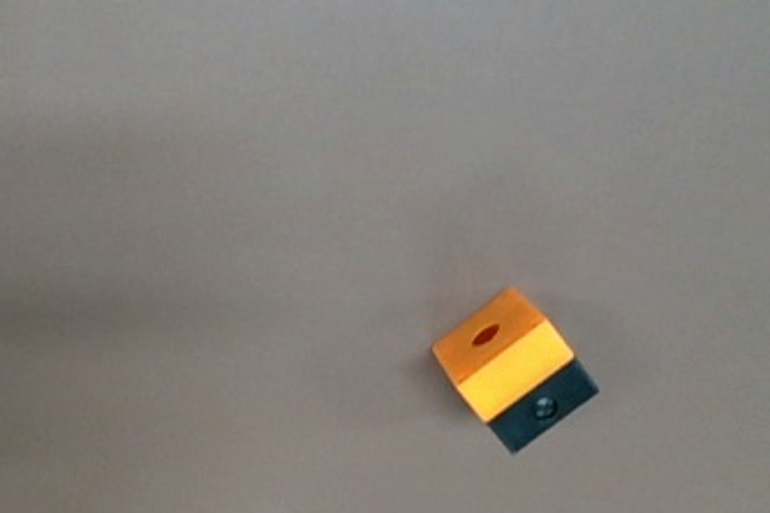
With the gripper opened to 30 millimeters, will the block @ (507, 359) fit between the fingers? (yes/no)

no

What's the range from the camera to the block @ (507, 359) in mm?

567 millimeters

